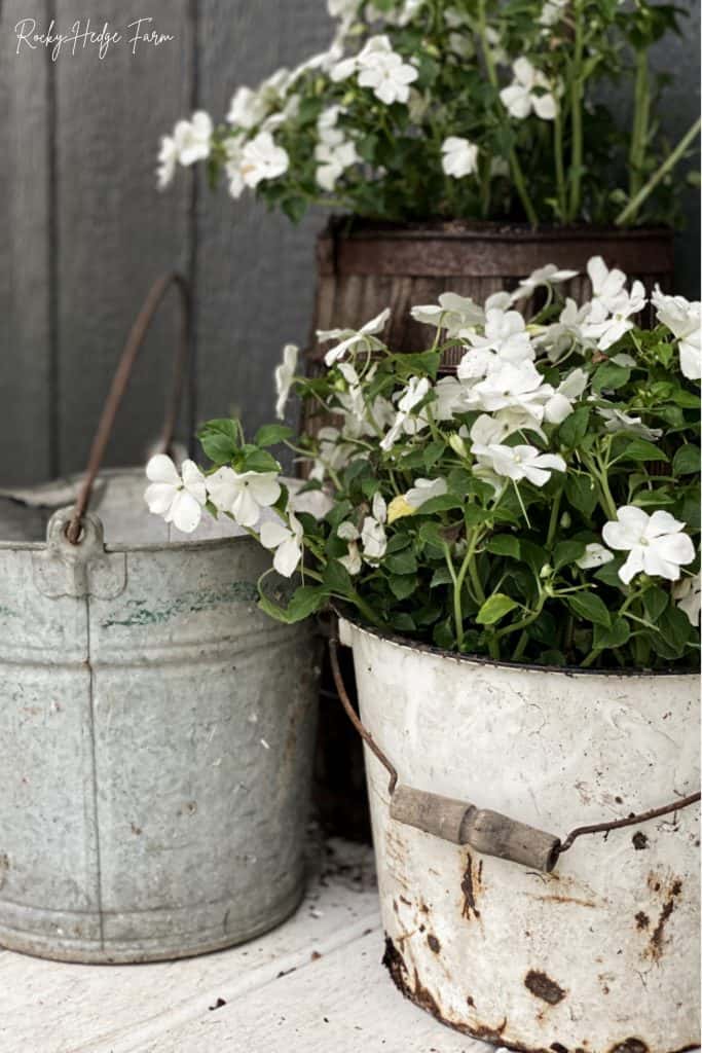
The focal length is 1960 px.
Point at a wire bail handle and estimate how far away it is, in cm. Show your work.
Position in the image: (124, 384)
Endpoints: (72, 543), (183, 278)
Apparent span = √((183 − 72)² + (543 − 278)²) = 287 px
Actual span ≈ 17.0 cm
Depth = focal length × actual span ÷ apparent span = 1960 × 17.0 ÷ 287 = 116.1 cm
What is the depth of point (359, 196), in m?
1.21
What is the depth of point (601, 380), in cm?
98.1
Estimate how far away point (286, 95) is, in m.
1.23
